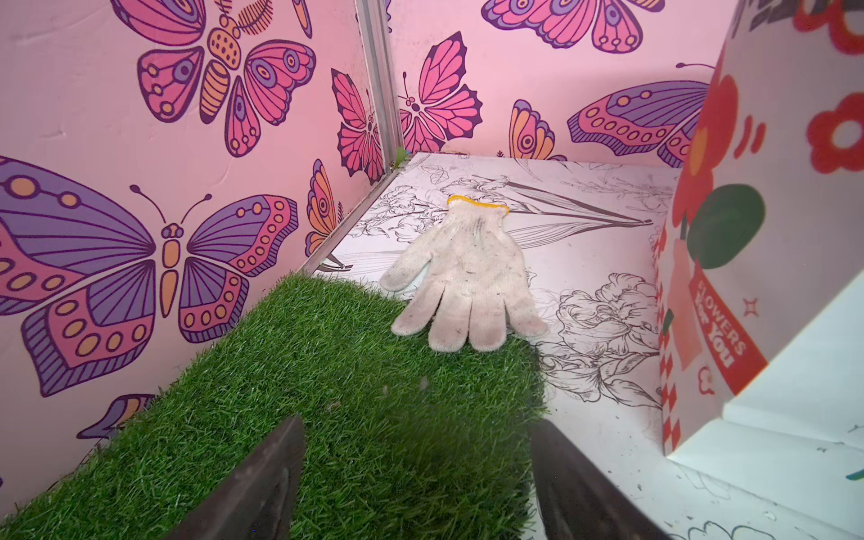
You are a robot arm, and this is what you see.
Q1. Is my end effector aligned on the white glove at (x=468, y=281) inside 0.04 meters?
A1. No

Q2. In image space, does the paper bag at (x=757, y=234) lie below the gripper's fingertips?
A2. No

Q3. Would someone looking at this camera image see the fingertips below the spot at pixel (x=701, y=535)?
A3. No

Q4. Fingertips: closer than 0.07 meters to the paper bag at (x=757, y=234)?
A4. No

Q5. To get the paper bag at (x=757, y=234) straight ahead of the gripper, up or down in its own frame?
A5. Up

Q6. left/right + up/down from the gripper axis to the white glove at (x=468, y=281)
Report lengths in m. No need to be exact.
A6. Right by 0.05 meters and down by 0.06 meters

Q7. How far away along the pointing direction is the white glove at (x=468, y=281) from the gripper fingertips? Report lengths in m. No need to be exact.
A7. ~0.19 meters

